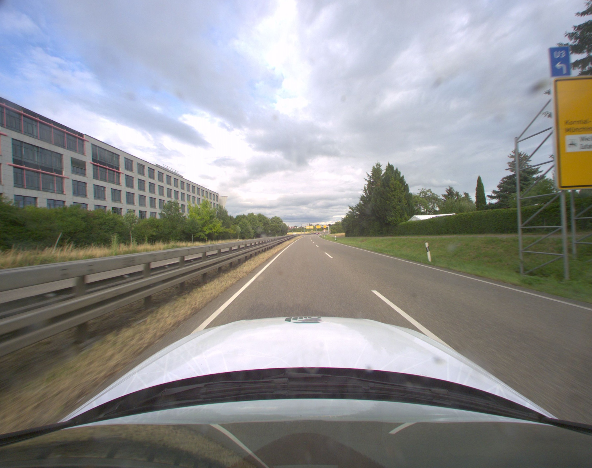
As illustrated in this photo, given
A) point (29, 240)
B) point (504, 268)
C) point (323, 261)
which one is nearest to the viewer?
point (504, 268)

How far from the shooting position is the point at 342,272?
27.8ft

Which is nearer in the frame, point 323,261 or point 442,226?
point 323,261

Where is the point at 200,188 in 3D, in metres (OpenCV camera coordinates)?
(-34.85, -15.19, 77.20)

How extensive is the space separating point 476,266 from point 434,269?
90.9 inches

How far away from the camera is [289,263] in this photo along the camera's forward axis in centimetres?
1145

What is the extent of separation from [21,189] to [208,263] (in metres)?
39.0

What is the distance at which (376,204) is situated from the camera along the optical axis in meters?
37.4

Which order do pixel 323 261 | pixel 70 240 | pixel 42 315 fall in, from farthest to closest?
pixel 70 240 > pixel 323 261 > pixel 42 315

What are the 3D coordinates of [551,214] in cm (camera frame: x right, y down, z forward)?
(1626, -119, 1436)

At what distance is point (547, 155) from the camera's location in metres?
6.63

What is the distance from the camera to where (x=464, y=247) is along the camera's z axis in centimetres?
1410

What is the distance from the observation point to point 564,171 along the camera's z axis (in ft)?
21.2

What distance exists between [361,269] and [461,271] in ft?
11.8

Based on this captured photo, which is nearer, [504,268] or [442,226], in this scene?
[504,268]

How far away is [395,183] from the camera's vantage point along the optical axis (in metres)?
36.2

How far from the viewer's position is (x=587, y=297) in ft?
15.7

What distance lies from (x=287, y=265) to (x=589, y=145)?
35.4 ft

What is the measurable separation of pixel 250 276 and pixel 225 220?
2282 inches

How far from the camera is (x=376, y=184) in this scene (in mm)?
46248

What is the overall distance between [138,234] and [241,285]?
3634 cm

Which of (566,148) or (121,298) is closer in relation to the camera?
(121,298)

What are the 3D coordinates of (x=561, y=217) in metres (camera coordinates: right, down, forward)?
(16.34, -0.91, 13.85)
